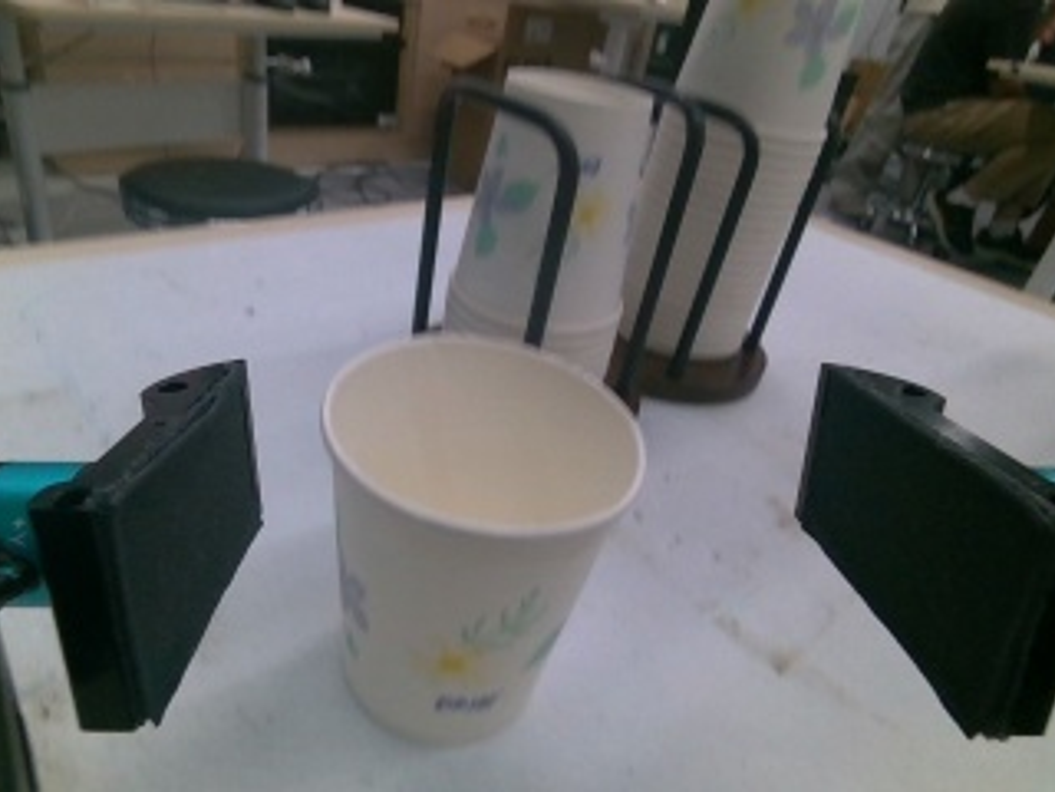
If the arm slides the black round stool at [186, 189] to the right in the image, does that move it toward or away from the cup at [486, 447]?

toward

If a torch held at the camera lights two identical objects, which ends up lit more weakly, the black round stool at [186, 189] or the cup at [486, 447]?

the black round stool

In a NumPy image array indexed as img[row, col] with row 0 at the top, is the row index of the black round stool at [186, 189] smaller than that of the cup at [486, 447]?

yes

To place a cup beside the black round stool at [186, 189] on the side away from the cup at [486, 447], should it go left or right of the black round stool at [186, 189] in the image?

left

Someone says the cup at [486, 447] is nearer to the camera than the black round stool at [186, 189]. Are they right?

yes

